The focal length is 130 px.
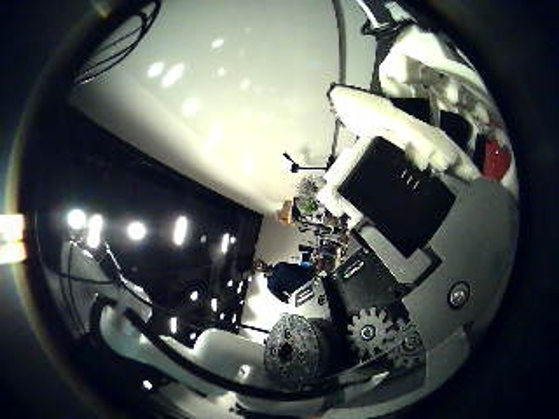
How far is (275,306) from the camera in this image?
5.617 meters

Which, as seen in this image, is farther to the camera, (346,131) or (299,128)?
(299,128)

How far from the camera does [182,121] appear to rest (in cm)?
96.3

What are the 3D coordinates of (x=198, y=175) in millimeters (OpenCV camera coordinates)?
(-1788, -713, 2708)

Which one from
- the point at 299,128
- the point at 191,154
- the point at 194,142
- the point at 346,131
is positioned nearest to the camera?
the point at 346,131

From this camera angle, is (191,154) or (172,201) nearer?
(191,154)

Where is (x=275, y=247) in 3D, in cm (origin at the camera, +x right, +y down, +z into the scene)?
(-9.6, 209.7, 674.1)

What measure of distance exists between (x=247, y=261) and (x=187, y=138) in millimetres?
6094

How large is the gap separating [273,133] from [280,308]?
7.166 metres

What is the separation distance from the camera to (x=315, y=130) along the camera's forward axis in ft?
2.858

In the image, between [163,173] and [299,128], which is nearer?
[299,128]

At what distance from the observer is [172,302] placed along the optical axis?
2.549 m

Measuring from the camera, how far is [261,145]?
1.234 m

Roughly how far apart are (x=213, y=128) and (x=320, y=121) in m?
0.941

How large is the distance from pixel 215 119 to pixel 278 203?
2963 millimetres

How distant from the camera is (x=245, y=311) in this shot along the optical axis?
5.945 metres

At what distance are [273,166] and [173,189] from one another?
2.800m

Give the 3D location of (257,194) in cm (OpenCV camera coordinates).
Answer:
(-48.2, -30.2, 328.5)

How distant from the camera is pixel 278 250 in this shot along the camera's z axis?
21.774 feet

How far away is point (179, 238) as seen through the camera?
8.508 feet

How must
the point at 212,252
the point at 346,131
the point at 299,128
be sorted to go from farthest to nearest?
1. the point at 212,252
2. the point at 299,128
3. the point at 346,131

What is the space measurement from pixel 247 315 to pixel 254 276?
92.50 inches

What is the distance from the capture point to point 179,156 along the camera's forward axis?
5.939 ft
